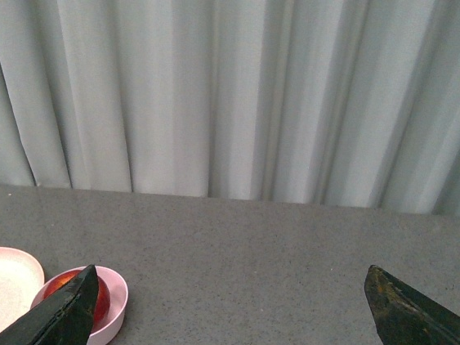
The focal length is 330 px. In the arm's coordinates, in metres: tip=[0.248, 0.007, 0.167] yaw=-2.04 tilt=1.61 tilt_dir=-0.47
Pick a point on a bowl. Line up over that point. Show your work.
Bowl: at (115, 306)
Going straight down, the gripper lands: below the image
Error right in the image ≈ -0.121 m
Error up in the image ≈ 0.231 m
Image right, in the arm's axes = (cos(yaw), sin(yaw)) = (cos(-2.04), sin(-2.04)) = (-0.452, -0.892)
Image up, in the arm's axes = (-sin(yaw), cos(yaw)) = (0.892, -0.452)
Move = error right × image right + error up × image up = -0.121 × (-0.452, -0.892) + 0.231 × (0.892, -0.452) = (0.261, 0.004) m
New position = tip + move = (0.248, 0.007) + (0.261, 0.004) = (0.509, 0.011) m
Distance to move = √(0.261² + 0.004²) = 0.261 m
Already lined up (within 0.02 m)? 0.261 ≥ 0.02, so no
